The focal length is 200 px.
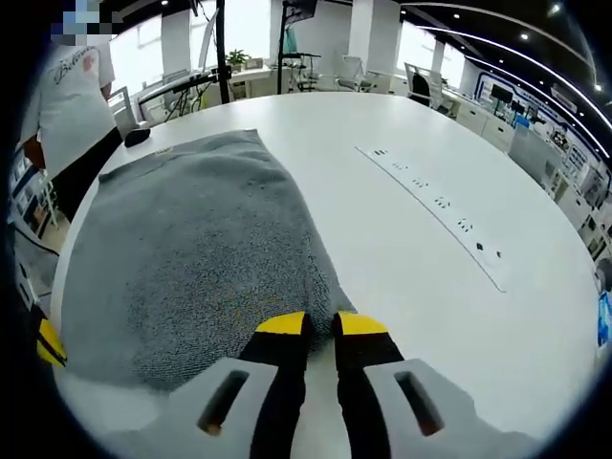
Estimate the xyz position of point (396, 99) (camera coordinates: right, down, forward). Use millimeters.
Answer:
(323, -500, 654)

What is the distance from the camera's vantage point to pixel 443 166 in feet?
0.928

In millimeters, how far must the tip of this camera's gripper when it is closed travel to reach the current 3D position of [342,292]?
12

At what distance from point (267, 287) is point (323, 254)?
0.047 metres

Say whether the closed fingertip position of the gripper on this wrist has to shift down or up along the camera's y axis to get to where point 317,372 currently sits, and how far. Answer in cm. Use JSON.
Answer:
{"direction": "down", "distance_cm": 3.4}

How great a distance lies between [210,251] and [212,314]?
0.052 metres

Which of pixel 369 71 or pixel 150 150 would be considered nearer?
pixel 150 150

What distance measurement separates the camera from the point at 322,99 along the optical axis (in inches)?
20.55

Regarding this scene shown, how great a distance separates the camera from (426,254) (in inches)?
6.40

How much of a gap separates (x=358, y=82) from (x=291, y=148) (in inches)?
122.88

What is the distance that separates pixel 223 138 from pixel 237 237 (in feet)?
0.731

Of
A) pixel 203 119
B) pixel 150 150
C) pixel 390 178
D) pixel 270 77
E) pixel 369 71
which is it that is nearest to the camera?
pixel 390 178

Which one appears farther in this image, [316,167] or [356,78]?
[356,78]

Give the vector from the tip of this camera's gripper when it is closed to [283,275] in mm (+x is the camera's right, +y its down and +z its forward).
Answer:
(-34, -20, 8)

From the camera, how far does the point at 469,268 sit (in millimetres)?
152

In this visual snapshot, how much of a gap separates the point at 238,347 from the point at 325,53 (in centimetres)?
490.8

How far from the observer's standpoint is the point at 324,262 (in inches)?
5.54

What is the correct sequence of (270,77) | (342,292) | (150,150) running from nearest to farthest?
(342,292) < (150,150) < (270,77)

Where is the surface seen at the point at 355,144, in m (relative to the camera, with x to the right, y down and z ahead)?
(0.063, -0.127, 0.302)

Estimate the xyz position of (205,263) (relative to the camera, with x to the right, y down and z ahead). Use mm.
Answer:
(-86, 30, 138)

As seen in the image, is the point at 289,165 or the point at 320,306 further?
the point at 289,165

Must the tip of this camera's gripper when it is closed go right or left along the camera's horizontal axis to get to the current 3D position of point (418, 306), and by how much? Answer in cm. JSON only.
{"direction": "right", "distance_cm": 6.6}

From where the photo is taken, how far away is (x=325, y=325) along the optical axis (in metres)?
0.107

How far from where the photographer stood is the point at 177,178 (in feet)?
0.700

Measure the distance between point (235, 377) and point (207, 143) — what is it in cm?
32.6

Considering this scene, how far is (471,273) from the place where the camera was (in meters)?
0.147

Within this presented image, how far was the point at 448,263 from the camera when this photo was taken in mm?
156
